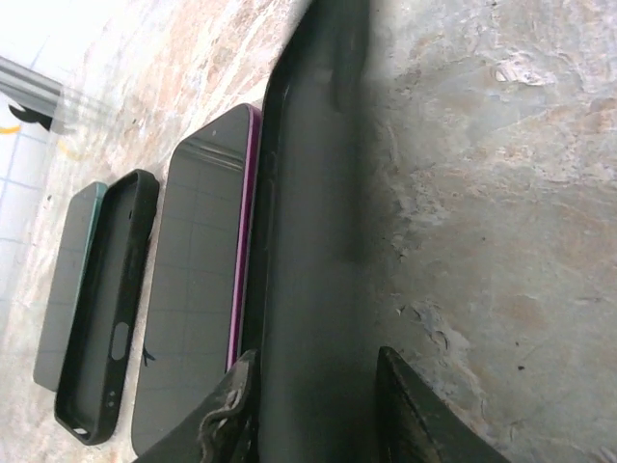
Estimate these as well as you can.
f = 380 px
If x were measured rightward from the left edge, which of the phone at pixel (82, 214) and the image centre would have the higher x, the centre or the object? The centre.
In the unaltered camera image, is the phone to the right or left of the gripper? Left.
